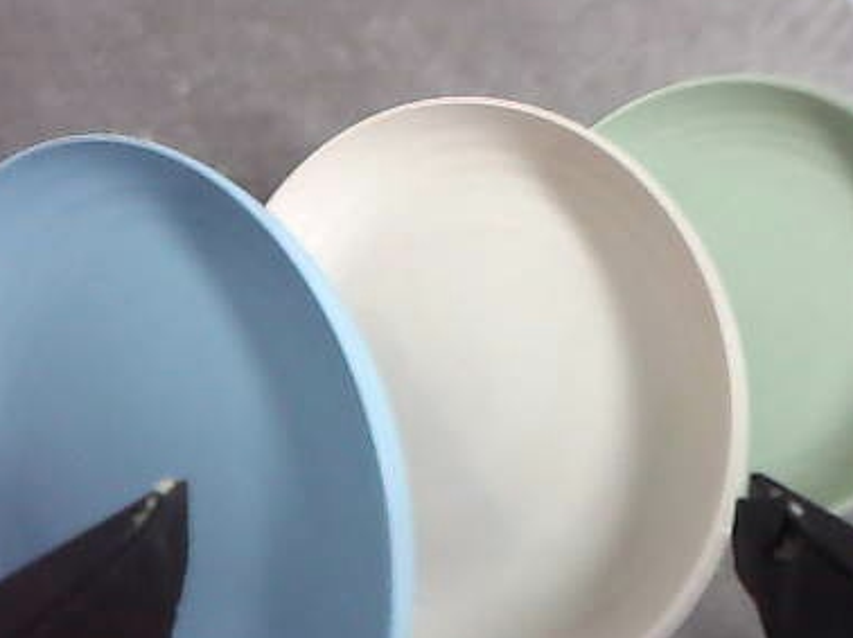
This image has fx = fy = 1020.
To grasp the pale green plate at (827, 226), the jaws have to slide right.
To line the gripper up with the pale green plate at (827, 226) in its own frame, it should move 16 cm right and 5 cm down.
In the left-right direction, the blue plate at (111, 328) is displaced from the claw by 10 cm left.
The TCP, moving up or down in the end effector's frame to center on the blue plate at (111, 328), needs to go 4 cm down.
